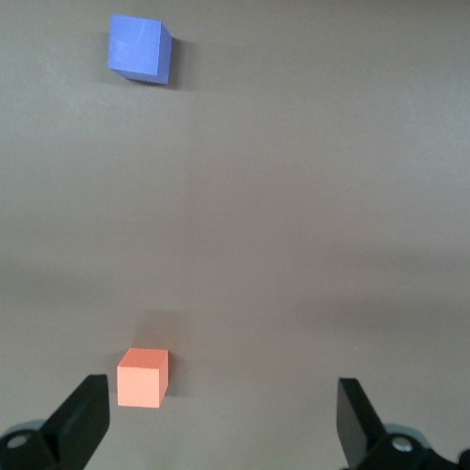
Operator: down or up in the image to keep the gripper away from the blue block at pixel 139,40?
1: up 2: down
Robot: 2
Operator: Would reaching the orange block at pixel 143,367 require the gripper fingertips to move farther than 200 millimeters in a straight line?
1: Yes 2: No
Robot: 1
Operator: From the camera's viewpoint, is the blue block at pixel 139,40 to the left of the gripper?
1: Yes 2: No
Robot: 1
